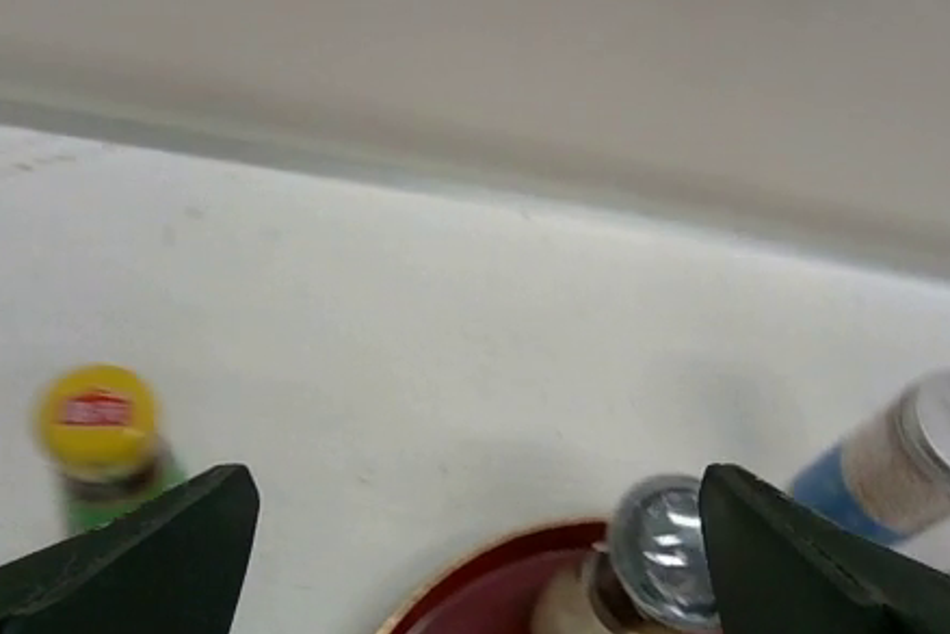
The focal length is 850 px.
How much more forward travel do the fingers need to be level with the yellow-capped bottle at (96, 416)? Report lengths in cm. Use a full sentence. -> The along-axis distance from the fingertips to the yellow-capped bottle at (96, 416) works out to 6.5 centimetres.
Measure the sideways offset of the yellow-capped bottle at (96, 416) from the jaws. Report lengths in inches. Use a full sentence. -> To be in line with the yellow-capped bottle at (96, 416), the fingertips should slide 4.4 inches to the left.
